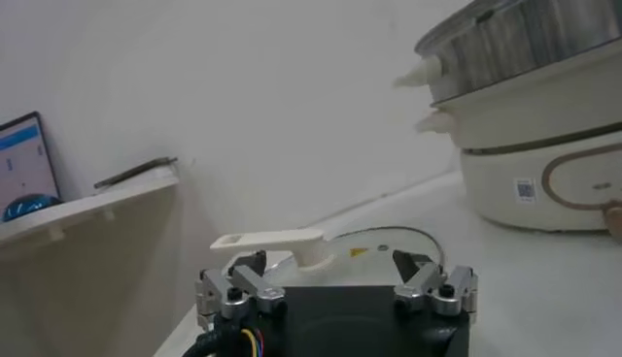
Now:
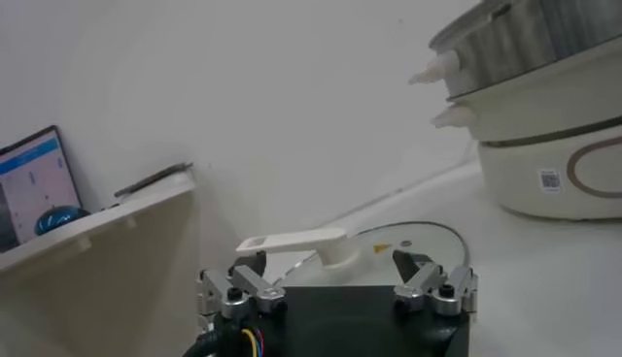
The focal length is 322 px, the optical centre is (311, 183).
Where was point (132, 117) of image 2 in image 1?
[117, 108]
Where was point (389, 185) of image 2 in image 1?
[374, 189]
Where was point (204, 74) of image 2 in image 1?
[193, 67]
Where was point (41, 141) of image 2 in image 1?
[20, 127]
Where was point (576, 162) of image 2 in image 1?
[551, 172]
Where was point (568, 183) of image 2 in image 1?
[542, 194]
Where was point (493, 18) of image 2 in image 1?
[476, 23]
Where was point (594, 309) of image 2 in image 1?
[558, 321]
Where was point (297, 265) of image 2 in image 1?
[274, 266]
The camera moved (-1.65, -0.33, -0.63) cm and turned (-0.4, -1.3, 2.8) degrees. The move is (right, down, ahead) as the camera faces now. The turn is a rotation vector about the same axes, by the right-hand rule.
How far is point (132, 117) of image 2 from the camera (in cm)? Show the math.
Same point in image 1: (117, 108)
Lens distortion: small
Corrected for the turn = (117, 108) rotated by (0.4, 1.3, -2.8) degrees = (123, 116)
Parallax in x = 123 − 132 = -9 px, too small to triangulate
Estimated depth ≈ 72.1 cm
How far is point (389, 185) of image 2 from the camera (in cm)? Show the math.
Same point in image 1: (374, 189)
Lens distortion: small
Corrected for the turn = (374, 189) rotated by (0.4, 1.3, -2.8) degrees = (382, 183)
Parallax in x = 382 − 389 = -7 px, too small to triangulate
Estimated depth ≈ 69.1 cm
